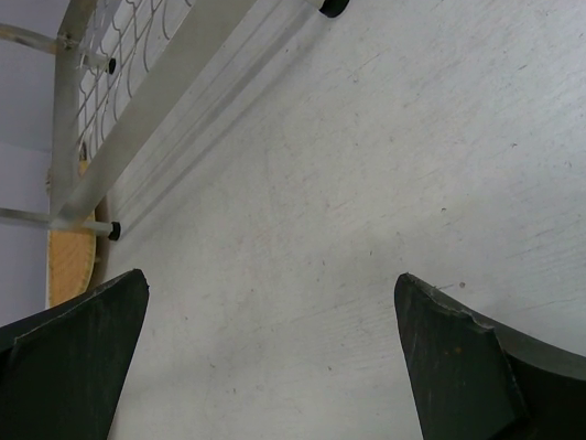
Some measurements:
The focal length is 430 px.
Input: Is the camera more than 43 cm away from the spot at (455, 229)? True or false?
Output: False
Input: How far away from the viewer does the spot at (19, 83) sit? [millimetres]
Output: 760 mm
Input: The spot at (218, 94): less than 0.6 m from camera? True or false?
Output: True
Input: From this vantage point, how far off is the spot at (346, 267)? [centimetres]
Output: 23.7 cm
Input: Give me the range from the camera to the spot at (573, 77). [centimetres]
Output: 16.5 cm
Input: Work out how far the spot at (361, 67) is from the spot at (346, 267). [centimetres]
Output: 11.4 cm
